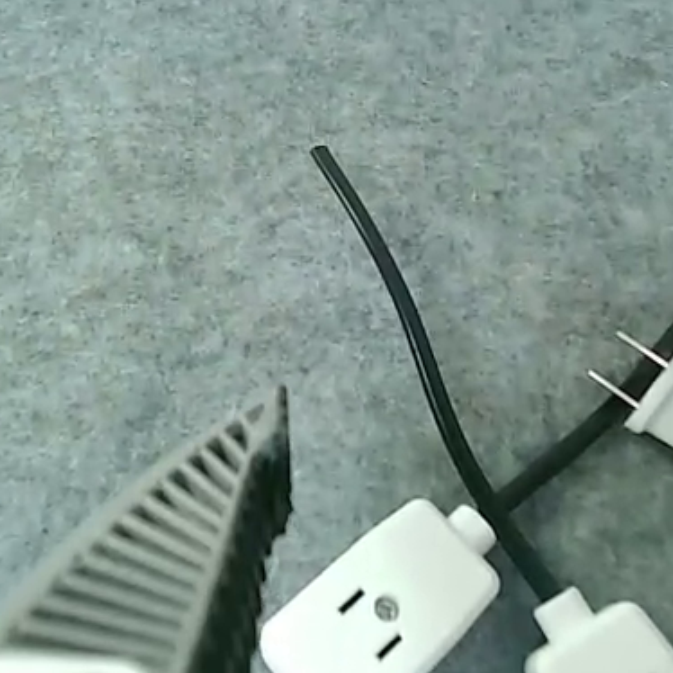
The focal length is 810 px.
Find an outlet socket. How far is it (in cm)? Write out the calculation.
Position in the image: (380, 619)
Opposite edges: (341, 556), (436, 664)
Size in pixels = sqrt((436 - 341)**2 + (664 - 556)**2) = 144 px
True size ~ 3.0 cm
Distance = focal length * true size / size in pixels = 810 * 3.0 / 144 = 16.9 cm
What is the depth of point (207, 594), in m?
0.08
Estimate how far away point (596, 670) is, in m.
0.17
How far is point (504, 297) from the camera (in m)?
0.23
